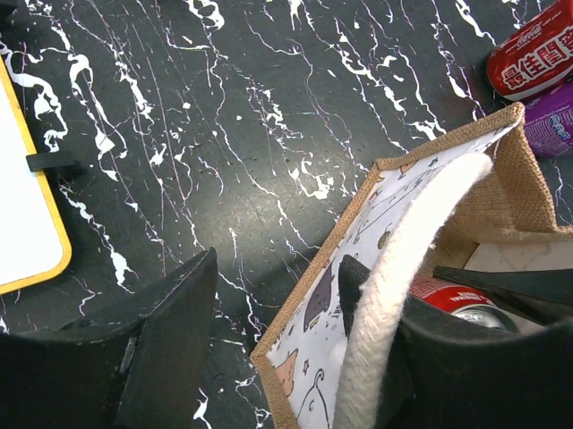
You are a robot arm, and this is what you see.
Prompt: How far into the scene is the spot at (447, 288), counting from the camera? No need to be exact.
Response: About 0.19 meters.

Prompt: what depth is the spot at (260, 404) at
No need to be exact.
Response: About 0.30 meters.

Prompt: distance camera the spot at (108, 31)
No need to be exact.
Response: About 0.32 meters.

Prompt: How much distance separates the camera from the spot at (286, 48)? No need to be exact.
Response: About 0.34 meters.

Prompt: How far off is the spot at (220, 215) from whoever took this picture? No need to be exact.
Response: About 0.31 meters.

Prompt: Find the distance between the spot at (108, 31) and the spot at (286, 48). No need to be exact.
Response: About 0.16 meters.

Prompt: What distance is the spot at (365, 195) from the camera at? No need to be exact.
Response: About 0.32 meters.

